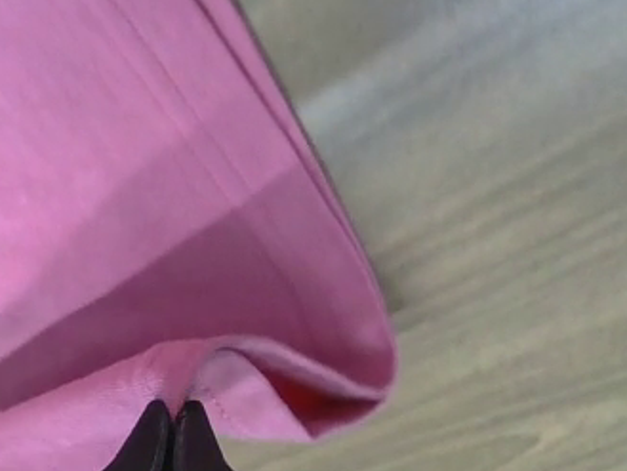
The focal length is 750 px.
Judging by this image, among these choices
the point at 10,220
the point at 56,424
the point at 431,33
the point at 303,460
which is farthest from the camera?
the point at 303,460

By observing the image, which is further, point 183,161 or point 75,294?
point 75,294

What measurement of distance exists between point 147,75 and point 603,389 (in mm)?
157

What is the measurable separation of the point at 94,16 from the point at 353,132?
0.062 m

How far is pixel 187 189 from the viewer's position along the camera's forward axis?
0.184m

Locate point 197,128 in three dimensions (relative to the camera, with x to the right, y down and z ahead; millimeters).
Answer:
(-27, -24, 174)

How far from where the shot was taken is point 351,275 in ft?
0.650

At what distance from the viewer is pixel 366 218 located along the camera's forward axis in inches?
7.46

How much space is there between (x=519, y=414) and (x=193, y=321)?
0.104 m

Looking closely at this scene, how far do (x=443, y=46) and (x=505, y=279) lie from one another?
0.067 meters

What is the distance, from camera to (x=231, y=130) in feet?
0.571

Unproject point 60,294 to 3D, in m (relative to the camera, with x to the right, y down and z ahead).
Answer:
(-0.073, 0.017, 0.207)

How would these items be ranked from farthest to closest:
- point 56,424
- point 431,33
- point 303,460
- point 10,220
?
point 303,460
point 56,424
point 10,220
point 431,33

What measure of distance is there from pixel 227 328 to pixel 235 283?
0.053 feet

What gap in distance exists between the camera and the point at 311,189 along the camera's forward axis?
0.183 meters

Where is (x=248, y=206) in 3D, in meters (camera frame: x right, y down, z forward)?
(-0.016, -0.007, 0.186)

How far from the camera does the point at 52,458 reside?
231 mm

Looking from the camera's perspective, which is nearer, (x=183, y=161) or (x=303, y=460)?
(x=183, y=161)

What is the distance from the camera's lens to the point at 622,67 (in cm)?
16.6

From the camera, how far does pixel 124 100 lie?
17.0 cm

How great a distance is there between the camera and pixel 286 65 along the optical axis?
0.542 feet

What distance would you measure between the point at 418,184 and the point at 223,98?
50mm
